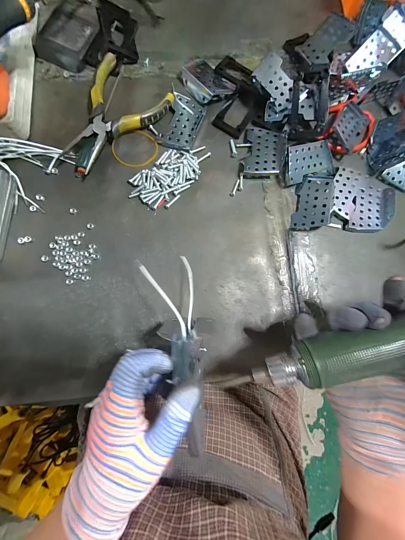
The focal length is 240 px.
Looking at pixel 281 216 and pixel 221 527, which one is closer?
pixel 221 527

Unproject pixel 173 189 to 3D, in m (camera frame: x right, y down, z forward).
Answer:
(-0.036, -0.101, 0.296)

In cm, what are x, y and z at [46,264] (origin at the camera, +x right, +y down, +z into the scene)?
(-17.9, -0.7, 27.3)

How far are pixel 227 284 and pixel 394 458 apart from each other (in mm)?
208

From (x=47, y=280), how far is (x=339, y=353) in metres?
0.301

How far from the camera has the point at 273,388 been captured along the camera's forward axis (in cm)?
41.8

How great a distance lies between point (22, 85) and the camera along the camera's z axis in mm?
282

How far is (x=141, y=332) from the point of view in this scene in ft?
0.893

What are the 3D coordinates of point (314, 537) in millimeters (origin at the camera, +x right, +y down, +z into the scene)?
(163, 389, 348)

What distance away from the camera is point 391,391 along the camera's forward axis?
198mm

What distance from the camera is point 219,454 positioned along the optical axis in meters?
0.300

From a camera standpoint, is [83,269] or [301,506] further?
[301,506]

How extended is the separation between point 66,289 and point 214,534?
261mm

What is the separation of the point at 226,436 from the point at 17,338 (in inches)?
11.23

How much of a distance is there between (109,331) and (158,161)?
0.704ft

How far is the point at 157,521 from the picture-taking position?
0.203 meters

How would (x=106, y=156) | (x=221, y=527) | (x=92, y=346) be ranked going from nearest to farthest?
1. (x=221, y=527)
2. (x=92, y=346)
3. (x=106, y=156)

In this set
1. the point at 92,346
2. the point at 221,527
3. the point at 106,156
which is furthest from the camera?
the point at 106,156

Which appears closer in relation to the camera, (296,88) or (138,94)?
(296,88)

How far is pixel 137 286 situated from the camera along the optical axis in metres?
0.279

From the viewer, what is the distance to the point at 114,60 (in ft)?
0.986

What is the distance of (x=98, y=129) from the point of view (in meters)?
0.280

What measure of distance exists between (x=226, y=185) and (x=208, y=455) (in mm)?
333
